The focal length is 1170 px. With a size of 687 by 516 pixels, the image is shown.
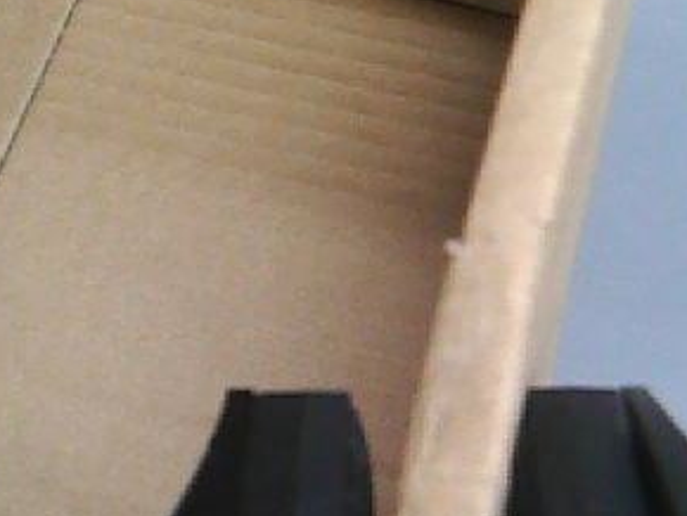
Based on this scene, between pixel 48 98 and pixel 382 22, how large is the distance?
96 millimetres

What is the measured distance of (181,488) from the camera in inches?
11.50

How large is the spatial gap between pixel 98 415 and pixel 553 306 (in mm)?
203

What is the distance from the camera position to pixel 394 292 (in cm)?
31.3

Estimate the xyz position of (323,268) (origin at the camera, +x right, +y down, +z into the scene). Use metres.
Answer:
(-0.005, 0.003, 0.307)

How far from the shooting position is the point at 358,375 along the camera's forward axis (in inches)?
11.71

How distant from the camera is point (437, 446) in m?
0.094

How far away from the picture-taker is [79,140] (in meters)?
0.326

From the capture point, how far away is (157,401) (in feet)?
0.982

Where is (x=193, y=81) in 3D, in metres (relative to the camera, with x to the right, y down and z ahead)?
(-0.042, -0.049, 0.326)

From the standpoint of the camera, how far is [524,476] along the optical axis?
0.098 meters

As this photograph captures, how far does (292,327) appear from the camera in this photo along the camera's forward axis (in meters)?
0.300

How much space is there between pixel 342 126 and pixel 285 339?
2.42 inches

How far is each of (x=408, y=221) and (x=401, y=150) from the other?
2.0 centimetres

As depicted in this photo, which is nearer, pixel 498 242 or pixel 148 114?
pixel 498 242

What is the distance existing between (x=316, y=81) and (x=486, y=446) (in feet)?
0.783

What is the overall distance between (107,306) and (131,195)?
3.1cm

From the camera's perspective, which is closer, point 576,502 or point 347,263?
point 576,502

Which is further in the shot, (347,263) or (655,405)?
(347,263)

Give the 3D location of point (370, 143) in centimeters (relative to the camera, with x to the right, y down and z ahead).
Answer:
(0.7, -3.2, 31.9)

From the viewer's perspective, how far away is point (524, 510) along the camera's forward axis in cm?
9.6
